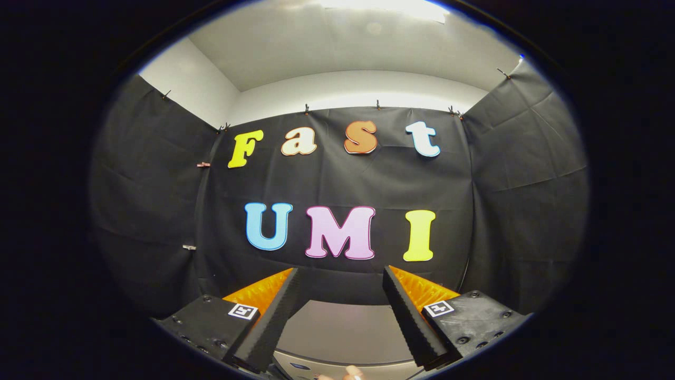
Input: How much further from the lens than the spot at <463, 146> is the spot at <206, 156> (centimeters)? Format: JSON
Output: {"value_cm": 22.9}
Input: How much further from the lens than the spot at <435, 177> is the spot at <402, 110> (centimeters)? Format: JSON
Output: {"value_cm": 14.4}
Input: How much further from the lens than the spot at <337, 166> is the spot at <296, 84> (centimeters)? Format: JSON
Output: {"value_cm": 79.2}
Input: How much is the distance from the spot at <206, 156> to the spot at <435, 177> (centimeters)? Format: JSON
Output: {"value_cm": 171.0}
Input: Compute the norm of the vector from the spot at <280, 243> to the spot at <337, 166>. Measure in centimeters. Format: JSON
Output: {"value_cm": 58.7}
Input: please estimate depth for the spot at <280, 243>
Measure in centimeters. Format: JSON
Output: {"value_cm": 88.8}
